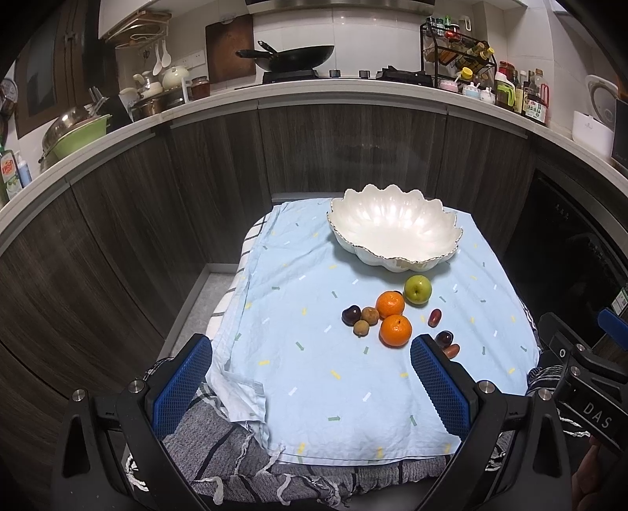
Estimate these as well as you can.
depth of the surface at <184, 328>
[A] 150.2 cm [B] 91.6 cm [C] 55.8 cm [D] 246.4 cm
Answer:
[B] 91.6 cm
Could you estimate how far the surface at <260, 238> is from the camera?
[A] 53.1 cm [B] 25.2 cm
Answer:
[A] 53.1 cm
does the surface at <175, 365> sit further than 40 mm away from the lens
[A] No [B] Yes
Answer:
[B] Yes
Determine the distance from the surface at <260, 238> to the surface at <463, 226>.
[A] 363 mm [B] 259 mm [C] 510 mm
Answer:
[C] 510 mm
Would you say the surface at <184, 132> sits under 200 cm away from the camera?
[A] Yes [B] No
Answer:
[A] Yes
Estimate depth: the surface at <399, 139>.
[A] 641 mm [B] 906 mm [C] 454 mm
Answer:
[A] 641 mm
